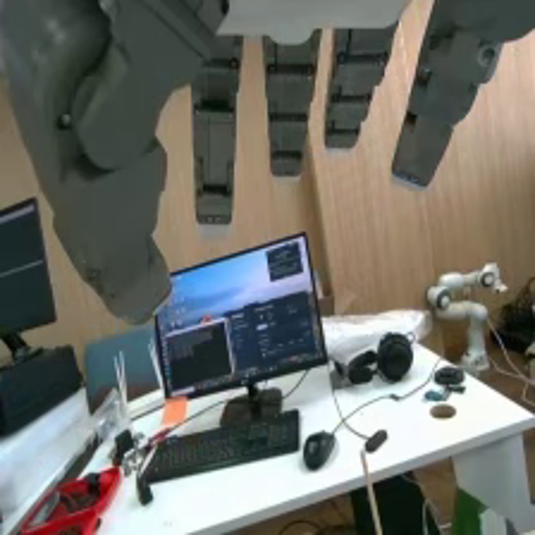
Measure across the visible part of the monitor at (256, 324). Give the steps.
True size ≈ 53.5 cm
Opposite edges: (158, 340), (319, 315)
Size in the image = √((319 - 158)² + (340 - 315)²) = 163 px
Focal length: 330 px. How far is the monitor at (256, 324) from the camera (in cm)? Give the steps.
Distance = focal length · true size / size in the image = 330 · 53.5 / 163 = 108.3 cm
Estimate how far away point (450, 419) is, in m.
0.78
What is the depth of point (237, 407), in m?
1.09
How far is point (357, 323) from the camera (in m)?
1.15
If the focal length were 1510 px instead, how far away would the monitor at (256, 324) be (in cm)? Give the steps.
Distance = focal length · true size / size in the image = 1510 · 53.5 / 163 = 495.6 cm
